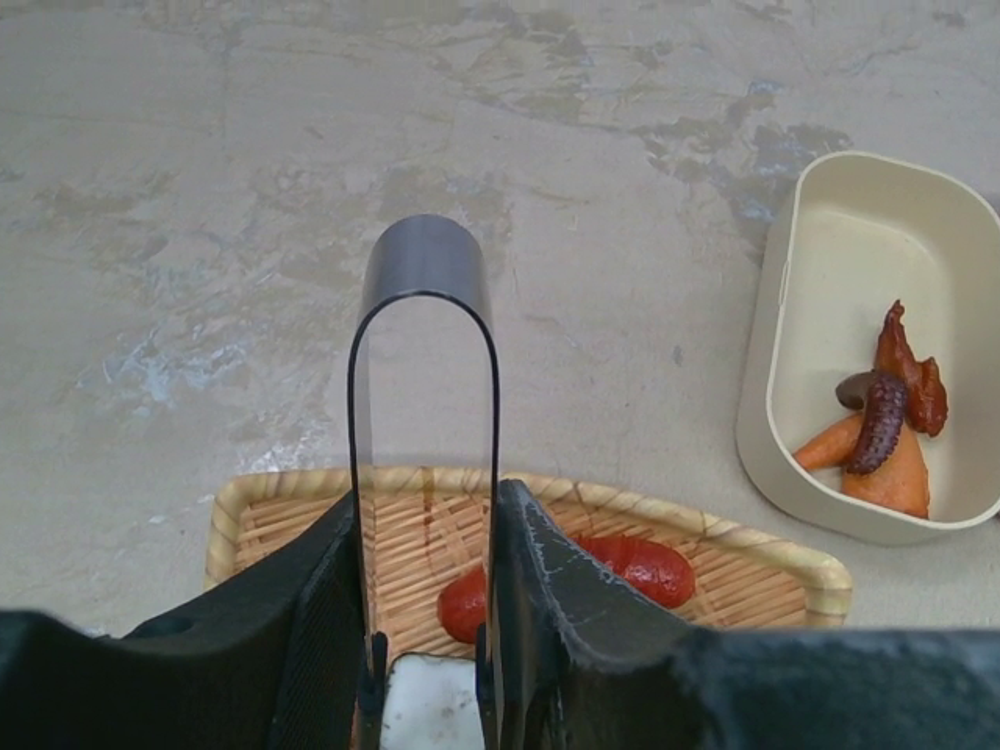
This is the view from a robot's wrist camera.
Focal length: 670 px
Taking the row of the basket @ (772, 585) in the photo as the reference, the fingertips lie above it.
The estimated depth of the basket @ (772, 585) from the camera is 23.4 centimetres.
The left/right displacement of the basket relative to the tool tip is 11.2 centimetres to the right.
